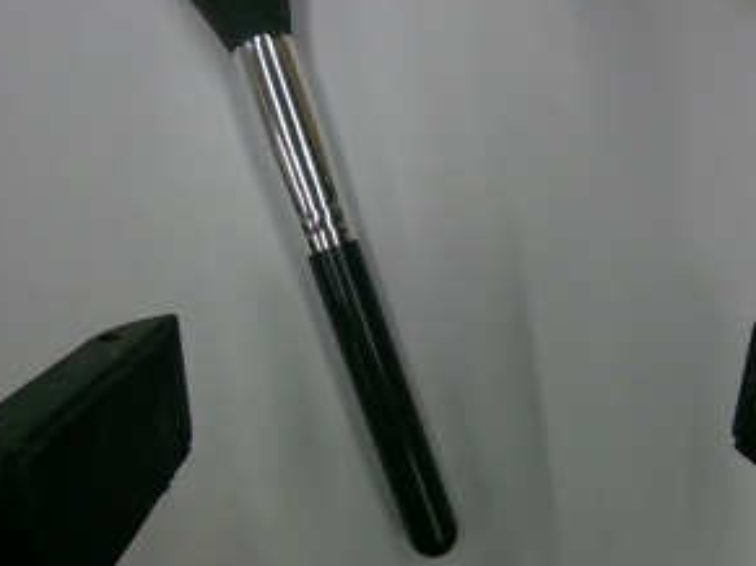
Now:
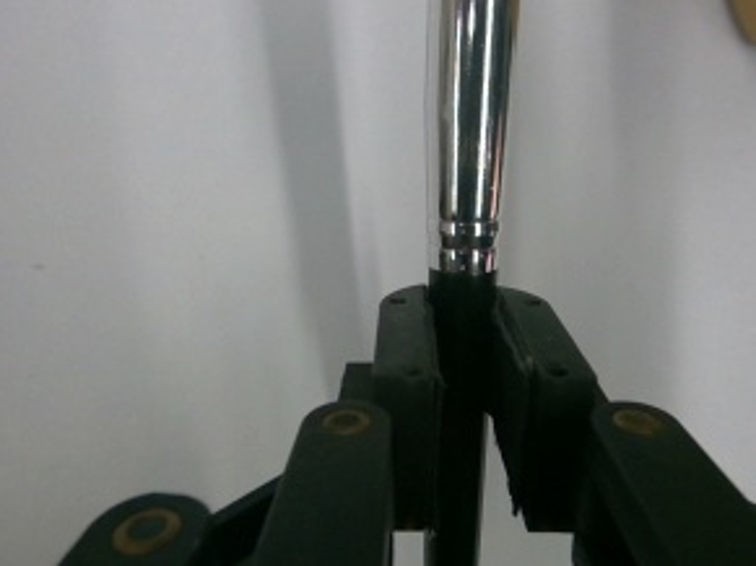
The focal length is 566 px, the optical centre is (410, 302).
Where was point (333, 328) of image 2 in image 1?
[285, 274]
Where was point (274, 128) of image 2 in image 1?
[209, 67]
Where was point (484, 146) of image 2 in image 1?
moved
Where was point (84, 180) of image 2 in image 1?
[17, 130]
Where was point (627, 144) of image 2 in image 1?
[595, 60]
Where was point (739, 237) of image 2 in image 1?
[736, 155]
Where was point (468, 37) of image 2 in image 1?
moved
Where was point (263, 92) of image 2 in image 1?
[197, 30]
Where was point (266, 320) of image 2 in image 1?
[211, 269]
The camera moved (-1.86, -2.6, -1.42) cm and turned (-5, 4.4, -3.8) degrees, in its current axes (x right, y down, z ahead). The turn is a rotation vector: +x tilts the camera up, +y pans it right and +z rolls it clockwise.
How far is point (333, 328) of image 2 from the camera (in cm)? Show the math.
Same point in image 1: (285, 274)
Lens distortion: small
With the camera's turn undone = (285, 274) rotated by (5, -4.4, 3.8) degrees = (241, 213)
Shift in y = 213 - 328 = -115 px
Pixels from centre = 213 - 302 = -89 px
Depth = (focal length * move down - pixels from centre * move ahead) / shift = (566 * (-2.6) - (-89) * (-1.42)) / (-115) = (-1471.6 - 126.38) / (-115) = -1597.98 / (-115) = 13.9 cm
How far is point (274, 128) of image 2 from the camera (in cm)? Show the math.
Same point in image 1: (209, 67)
Lens distortion: small
With the camera's turn undone = (209, 67) rotated by (5, -4.4, 3.8) degrees = (168, -17)
Shift in y = -17 - 128 = -145 px
Pixels from centre = -17 - 302 = -319 px
Depth = (focal length * move down - pixels from centre * move ahead) / shift = (566 * (-2.6) - (-319) * (-1.42)) / (-145) = (-1471.6 - 452.98) / (-145) = -1924.58 / (-145) = 13.3 cm
